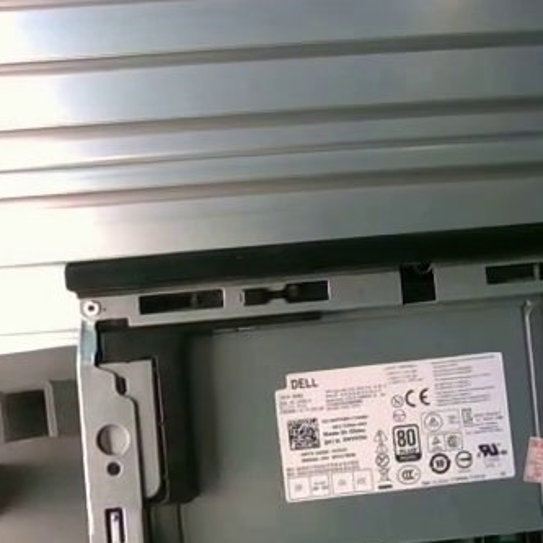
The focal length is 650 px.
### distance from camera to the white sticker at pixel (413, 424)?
Estimated at 218 millimeters.

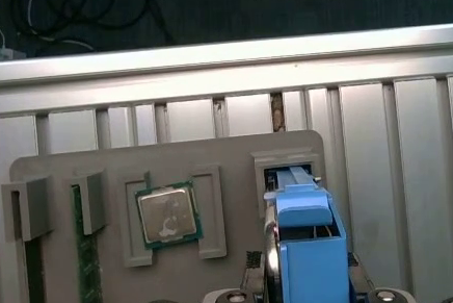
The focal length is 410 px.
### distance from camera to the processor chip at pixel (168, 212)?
Estimated at 263 millimeters.

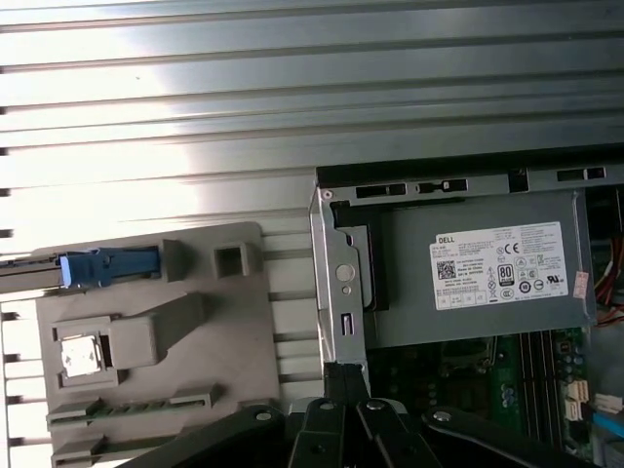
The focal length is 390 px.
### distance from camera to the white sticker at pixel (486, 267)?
Estimated at 219 millimeters.

